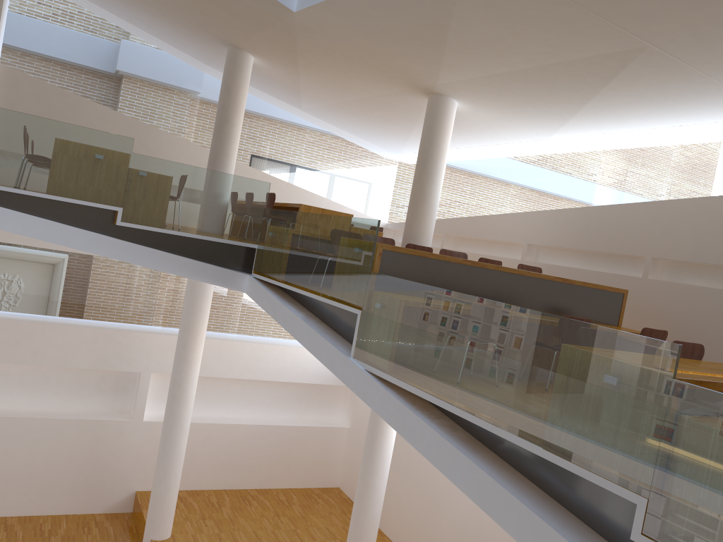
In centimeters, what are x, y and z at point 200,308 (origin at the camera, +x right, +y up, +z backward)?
(-256, -60, -996)

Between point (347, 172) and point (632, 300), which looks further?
point (347, 172)

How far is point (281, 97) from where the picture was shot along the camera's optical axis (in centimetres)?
1191

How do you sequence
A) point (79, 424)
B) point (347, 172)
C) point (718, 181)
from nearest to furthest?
1. point (718, 181)
2. point (79, 424)
3. point (347, 172)

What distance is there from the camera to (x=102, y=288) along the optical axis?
1126cm

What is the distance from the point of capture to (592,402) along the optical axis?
11.1ft

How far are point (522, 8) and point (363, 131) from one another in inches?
276

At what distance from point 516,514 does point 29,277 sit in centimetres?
975

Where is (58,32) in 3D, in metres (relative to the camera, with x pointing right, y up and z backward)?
(-5.07, 4.01, -10.50)

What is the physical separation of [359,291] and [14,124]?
3938mm

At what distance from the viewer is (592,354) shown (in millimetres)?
3417

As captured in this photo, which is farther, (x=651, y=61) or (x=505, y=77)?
(x=505, y=77)

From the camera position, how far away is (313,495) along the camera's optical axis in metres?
13.0

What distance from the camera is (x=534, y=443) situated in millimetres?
3662

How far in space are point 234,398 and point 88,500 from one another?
317cm

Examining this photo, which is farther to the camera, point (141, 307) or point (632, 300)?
point (141, 307)

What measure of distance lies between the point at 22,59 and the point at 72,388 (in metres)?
5.73

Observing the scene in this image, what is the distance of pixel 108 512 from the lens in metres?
11.5

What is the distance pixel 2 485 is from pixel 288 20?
9.01m

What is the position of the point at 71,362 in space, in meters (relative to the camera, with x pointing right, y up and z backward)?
(-5.07, -1.60, -10.94)

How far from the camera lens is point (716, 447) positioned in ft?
9.19

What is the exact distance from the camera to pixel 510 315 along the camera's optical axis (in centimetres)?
396

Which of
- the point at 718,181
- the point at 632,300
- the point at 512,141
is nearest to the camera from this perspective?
the point at 718,181
